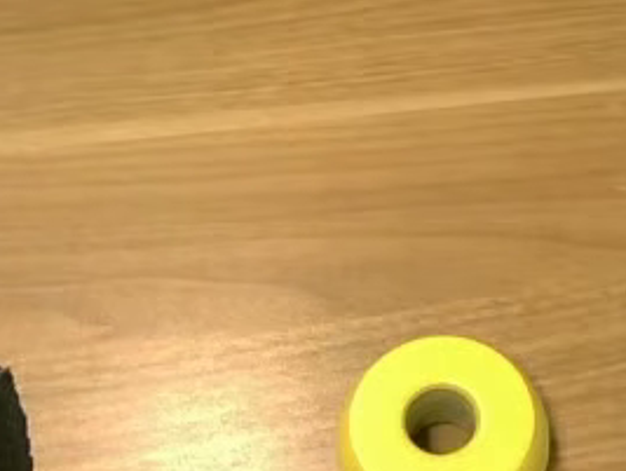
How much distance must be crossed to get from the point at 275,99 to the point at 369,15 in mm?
54

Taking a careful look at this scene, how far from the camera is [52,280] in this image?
282 mm

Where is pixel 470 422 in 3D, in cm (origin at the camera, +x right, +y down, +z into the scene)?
(3.7, 4.3, 21.6)

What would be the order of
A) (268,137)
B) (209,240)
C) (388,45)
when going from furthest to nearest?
(388,45) → (268,137) → (209,240)

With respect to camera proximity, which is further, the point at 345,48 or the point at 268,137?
the point at 345,48

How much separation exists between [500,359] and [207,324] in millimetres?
86

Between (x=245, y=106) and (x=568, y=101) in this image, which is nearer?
(x=568, y=101)

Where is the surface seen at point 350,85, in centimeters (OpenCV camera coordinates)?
(1.3, -5.2, 31.8)

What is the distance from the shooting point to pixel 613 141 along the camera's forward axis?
0.283m

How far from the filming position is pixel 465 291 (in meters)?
0.256

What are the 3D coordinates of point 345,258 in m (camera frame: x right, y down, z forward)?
(0.010, 0.006, 0.270)

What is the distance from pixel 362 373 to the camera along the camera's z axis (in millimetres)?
246

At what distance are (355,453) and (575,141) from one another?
0.130m

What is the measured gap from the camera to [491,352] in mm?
220

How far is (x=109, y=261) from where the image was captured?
0.930 ft

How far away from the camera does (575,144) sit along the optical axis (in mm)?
285

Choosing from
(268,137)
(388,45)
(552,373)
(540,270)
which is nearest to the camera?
(552,373)

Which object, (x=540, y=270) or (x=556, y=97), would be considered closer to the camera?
(x=540, y=270)

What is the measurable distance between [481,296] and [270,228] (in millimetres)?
68

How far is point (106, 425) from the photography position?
0.249 meters

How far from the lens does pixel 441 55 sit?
0.322 meters

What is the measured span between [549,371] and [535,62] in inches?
4.83

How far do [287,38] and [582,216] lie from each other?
13.4 centimetres
